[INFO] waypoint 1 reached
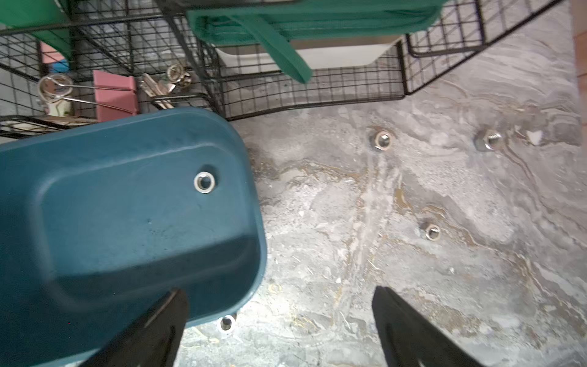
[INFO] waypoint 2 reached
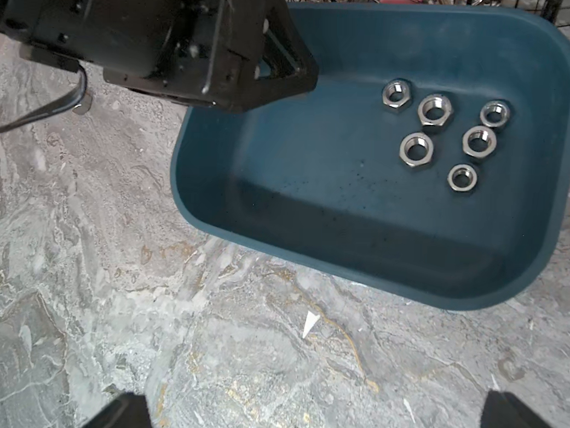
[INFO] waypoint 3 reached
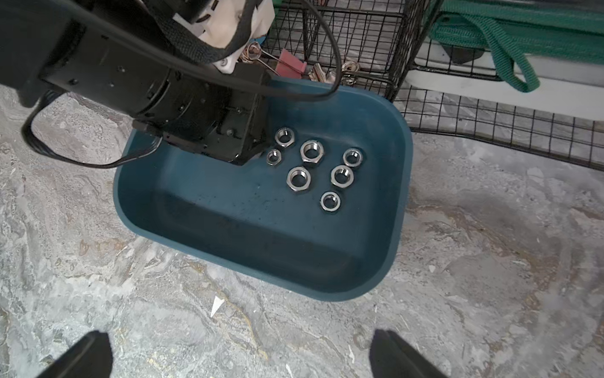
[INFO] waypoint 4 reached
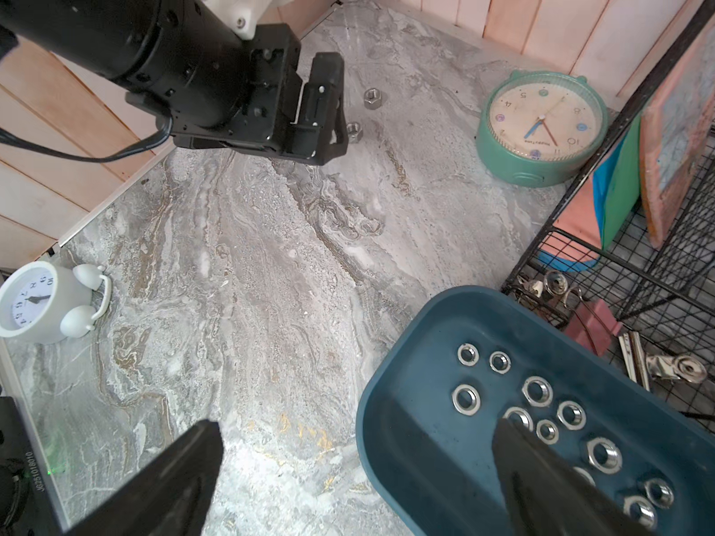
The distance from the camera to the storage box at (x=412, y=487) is 247 mm.
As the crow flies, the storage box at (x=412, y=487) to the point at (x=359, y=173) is 315 mm.
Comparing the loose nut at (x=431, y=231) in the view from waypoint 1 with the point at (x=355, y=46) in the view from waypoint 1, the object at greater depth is the loose nut at (x=431, y=231) in the view from waypoint 1.
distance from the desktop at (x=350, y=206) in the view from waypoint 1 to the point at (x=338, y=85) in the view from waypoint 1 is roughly 137 mm
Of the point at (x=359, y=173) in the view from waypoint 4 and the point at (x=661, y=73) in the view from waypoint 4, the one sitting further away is the point at (x=359, y=173) in the view from waypoint 4.
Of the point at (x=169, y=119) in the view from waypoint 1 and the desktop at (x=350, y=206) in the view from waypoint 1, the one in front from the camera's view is the point at (x=169, y=119) in the view from waypoint 1.
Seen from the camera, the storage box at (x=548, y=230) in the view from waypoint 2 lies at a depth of 168 mm.
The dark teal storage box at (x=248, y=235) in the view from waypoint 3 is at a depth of 288 mm.
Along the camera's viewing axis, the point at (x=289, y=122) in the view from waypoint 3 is 315 mm out.
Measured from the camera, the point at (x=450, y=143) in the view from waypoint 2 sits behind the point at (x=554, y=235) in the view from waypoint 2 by 90 mm.
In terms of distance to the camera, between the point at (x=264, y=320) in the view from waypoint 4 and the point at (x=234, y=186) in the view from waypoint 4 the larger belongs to the point at (x=234, y=186) in the view from waypoint 4.
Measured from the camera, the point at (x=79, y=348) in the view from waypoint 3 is 72 mm away.
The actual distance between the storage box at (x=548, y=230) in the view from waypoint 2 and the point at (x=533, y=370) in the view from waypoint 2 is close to 95 mm.
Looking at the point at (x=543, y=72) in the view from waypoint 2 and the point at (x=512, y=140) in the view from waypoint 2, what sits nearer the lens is the point at (x=543, y=72) in the view from waypoint 2.
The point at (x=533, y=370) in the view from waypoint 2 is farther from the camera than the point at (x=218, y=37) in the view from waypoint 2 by 62 mm.
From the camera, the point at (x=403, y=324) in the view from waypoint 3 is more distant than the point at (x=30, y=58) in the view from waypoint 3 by 181 mm.
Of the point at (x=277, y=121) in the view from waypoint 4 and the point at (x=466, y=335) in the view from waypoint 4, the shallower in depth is the point at (x=277, y=121) in the view from waypoint 4.
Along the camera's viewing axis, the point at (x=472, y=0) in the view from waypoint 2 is 262 mm out.
